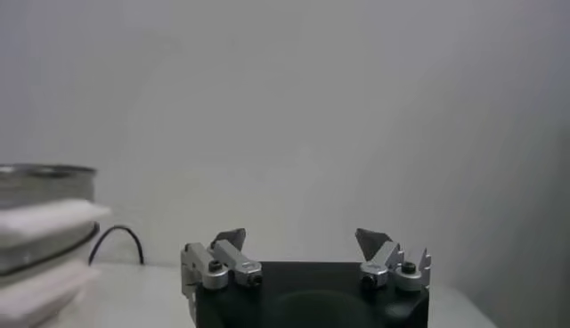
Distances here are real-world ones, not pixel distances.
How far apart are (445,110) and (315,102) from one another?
9.82 inches

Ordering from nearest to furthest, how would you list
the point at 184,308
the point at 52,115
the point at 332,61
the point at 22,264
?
the point at 22,264 → the point at 184,308 → the point at 332,61 → the point at 52,115

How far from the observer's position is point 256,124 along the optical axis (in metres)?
0.582

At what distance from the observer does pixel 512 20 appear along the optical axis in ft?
1.755

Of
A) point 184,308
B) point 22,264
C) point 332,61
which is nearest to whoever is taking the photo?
point 22,264

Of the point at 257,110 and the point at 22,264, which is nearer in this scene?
the point at 22,264

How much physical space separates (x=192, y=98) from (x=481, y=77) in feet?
1.840

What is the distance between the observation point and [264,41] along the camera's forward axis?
568 mm

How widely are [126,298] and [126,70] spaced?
437mm

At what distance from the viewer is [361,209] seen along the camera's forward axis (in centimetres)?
58.1

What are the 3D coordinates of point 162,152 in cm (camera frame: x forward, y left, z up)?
(60.3, 26.1, 2.6)

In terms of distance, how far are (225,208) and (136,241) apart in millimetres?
210

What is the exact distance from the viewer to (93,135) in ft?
2.021

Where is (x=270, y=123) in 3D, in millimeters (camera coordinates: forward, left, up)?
(580, 36, 83)

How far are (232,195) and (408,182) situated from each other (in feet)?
1.153

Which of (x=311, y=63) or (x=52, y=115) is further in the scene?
(x=52, y=115)

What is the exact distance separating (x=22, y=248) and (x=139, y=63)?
458 mm

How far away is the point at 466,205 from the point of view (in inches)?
22.42

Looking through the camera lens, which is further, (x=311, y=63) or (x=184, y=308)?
(x=311, y=63)

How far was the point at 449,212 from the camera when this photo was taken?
22.53 inches

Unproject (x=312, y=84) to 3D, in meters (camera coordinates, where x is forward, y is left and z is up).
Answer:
(0.568, -0.046, 0.158)

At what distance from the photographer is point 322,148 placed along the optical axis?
576 millimetres

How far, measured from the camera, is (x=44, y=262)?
0.254 m
